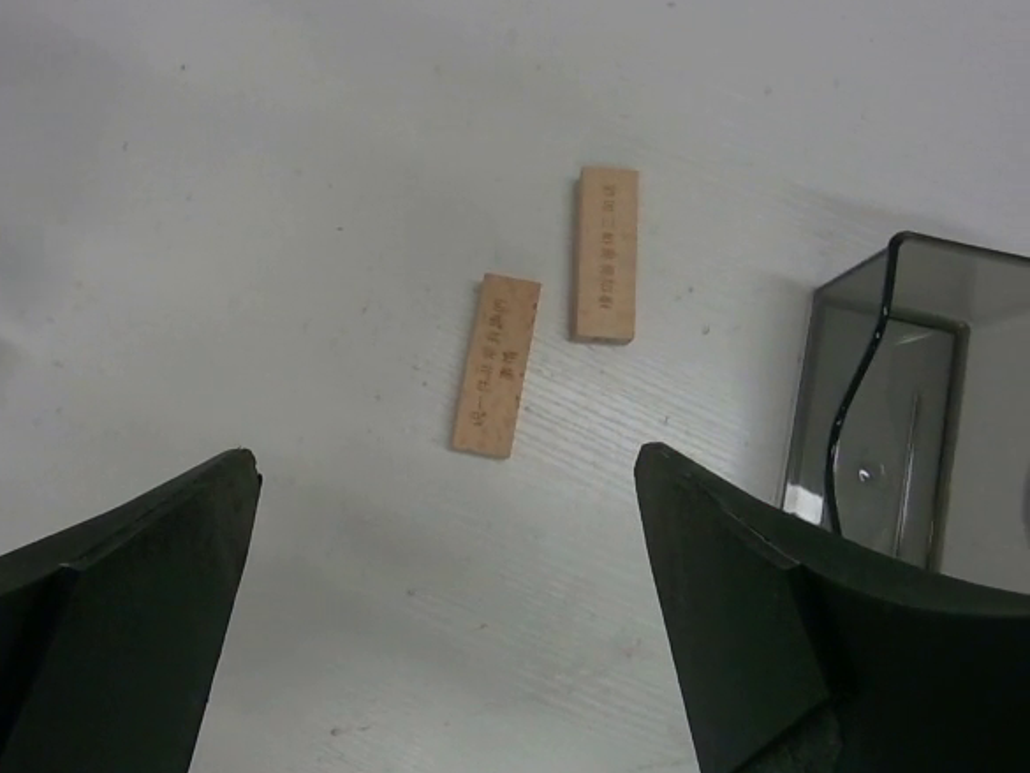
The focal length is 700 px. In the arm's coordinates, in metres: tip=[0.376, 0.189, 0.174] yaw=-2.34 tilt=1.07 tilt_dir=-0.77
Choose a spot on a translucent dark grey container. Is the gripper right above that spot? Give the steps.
Translucent dark grey container: at (911, 437)
Where the gripper would land: (457, 484)
Offset right in the picture ≈ 0.195 m
Offset up in the picture ≈ 0.019 m
Picture right, in the arm's axes = (cos(yaw), sin(yaw)) = (cos(-2.34), sin(-2.34)) = (-0.696, -0.718)
Picture up, in the arm's axes = (-sin(yaw), cos(yaw)) = (0.718, -0.696)
Move = offset right · picture right + offset up · picture up = 0.195 · (-0.696, -0.718) + 0.019 · (0.718, -0.696) = (-0.122, -0.153) m
New position = tip + move = (0.376, 0.189) + (-0.122, -0.153) = (0.254, 0.036) m
Length of the move = √((-0.122)² + (-0.153)²) = 0.196 m
Lined up (within 0.02 m)? 0.196 ≥ 0.02, so no
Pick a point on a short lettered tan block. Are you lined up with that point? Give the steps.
Short lettered tan block: at (610, 191)
Where the gripper would land: (457, 484)
Offset right in the picture ≈ 0.066 m
Offset up in the picture ≈ 0.123 m
Picture right, in the arm's axes = (cos(yaw), sin(yaw)) = (cos(-2.34), sin(-2.34)) = (-0.696, -0.718)
Picture up, in the arm's axes = (-sin(yaw), cos(yaw)) = (0.718, -0.696)
Move = offset right · picture right + offset up · picture up = 0.066 · (-0.696, -0.718) + 0.123 · (0.718, -0.696) = (0.042, -0.133) m
New position = tip + move = (0.376, 0.189) + (0.042, -0.133) = (0.418, 0.056) m
Length of the move = √(0.042² + (-0.133)²) = 0.139 m
Lined up (within 0.02 m)? 0.139 ≥ 0.02, so no
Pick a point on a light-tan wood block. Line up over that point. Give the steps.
Light-tan wood block: at (504, 321)
Where the gripper would land: (457, 484)
Offset right in the picture ≈ 0.020 m
Offset up in the picture ≈ 0.067 m
Picture right, in the arm's axes = (cos(yaw), sin(yaw)) = (cos(-2.34), sin(-2.34)) = (-0.696, -0.718)
Picture up, in the arm's axes = (-sin(yaw), cos(yaw)) = (0.718, -0.696)
Move = offset right · picture right + offset up · picture up = 0.020 · (-0.696, -0.718) + 0.067 · (0.718, -0.696) = (0.034, -0.061) m
New position = tip + move = (0.376, 0.189) + (0.034, -0.061) = (0.410, 0.128) m
Length of the move = √(0.034² + (-0.061)²) = 0.070 m
Already lined up (within 0.02 m)? 0.070 ≥ 0.02, so no
